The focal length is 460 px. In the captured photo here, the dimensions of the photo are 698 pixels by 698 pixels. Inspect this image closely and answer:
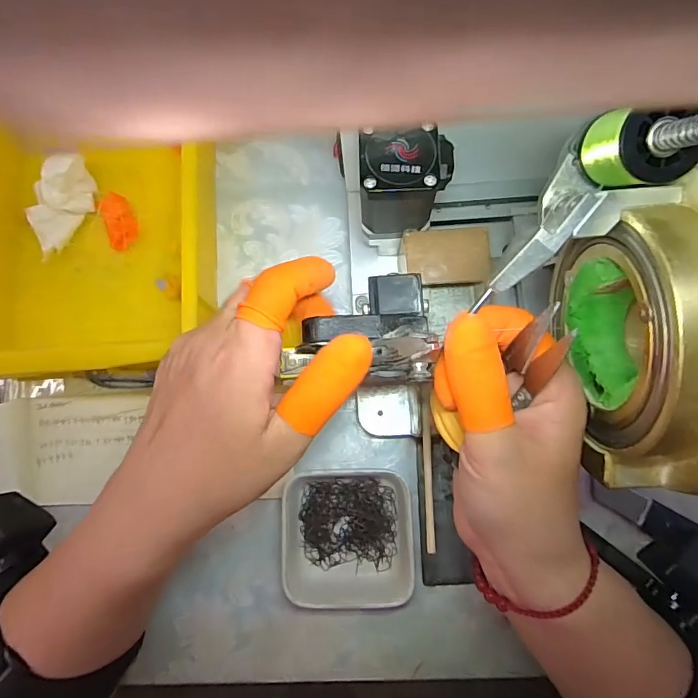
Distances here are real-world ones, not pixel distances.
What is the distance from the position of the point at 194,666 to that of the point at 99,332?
0.783 feet

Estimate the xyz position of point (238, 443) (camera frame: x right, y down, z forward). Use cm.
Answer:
(-4.2, 3.6, 17.4)

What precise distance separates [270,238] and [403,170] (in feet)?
0.476

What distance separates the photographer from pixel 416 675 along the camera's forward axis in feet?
0.961

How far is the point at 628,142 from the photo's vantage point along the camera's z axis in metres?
0.147

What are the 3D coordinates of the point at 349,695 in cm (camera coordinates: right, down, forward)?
(0.1, 22.3, 29.6)

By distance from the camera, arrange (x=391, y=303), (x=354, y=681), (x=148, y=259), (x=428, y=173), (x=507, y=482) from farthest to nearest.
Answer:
1. (x=148, y=259)
2. (x=354, y=681)
3. (x=428, y=173)
4. (x=391, y=303)
5. (x=507, y=482)

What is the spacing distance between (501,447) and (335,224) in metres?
0.235

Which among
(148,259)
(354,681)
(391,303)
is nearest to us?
(391,303)

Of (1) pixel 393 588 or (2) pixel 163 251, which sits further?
(2) pixel 163 251

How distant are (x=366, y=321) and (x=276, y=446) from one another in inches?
2.56

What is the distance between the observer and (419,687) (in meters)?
0.292

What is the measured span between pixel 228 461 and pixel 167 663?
0.220 metres

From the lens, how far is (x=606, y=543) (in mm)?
296

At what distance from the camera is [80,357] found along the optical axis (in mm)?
332

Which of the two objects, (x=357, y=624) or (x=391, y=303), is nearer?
(x=391, y=303)

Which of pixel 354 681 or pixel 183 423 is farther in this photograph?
pixel 354 681

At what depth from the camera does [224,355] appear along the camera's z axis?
0.174 meters

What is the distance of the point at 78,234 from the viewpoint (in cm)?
34.6

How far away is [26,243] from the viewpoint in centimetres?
33.8

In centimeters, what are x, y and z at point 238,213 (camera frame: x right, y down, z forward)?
(-8.5, -10.4, 35.5)

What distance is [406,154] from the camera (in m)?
0.238

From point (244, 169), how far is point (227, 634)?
33.5 cm
